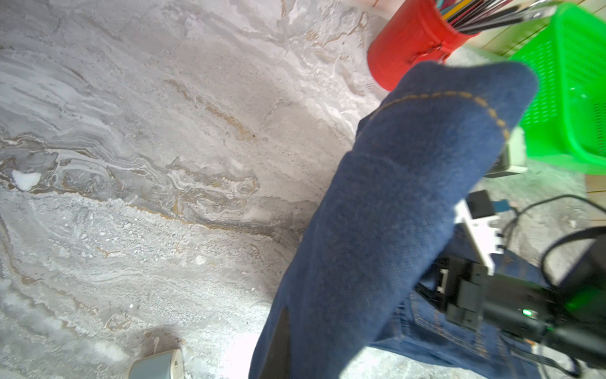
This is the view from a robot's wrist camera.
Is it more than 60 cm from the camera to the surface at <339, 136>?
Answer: No
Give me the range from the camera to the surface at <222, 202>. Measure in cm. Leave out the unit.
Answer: 25.7
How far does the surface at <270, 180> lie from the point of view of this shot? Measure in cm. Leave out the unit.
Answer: 27.7
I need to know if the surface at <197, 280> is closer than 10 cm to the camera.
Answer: No
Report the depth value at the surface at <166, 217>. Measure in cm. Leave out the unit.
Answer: 23.9
